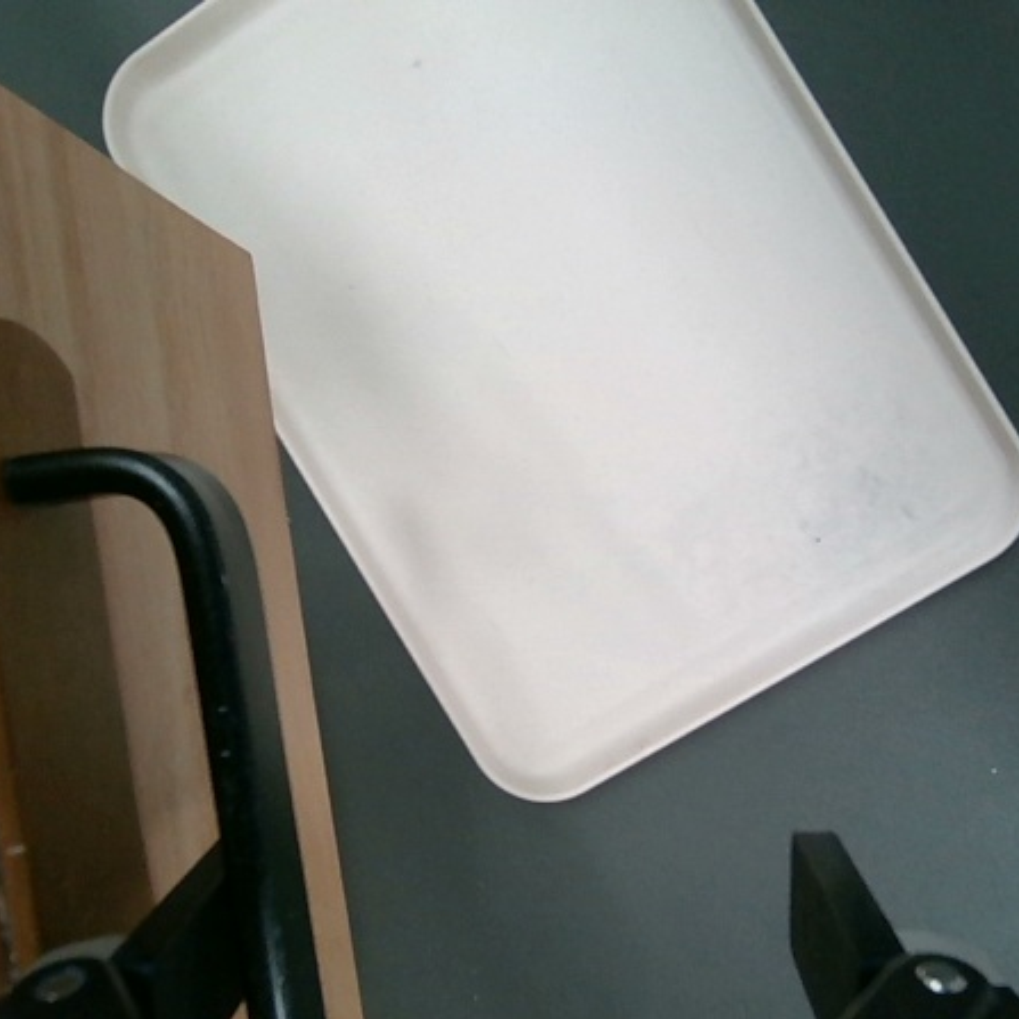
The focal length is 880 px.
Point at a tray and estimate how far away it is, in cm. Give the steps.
Location: (637, 416)
Edge pixels: (298, 461), (833, 139)
Size in the image = sqrt((833 - 298)^2 + (461 - 139)^2) = 624 px
Real size: about 27.0 cm
Distance from the camera = focal length * real size / size in the image = 880 * 27.0 / 624 = 38.1 cm
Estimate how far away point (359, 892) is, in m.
0.41
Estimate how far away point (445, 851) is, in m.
0.41
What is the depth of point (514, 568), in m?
0.39
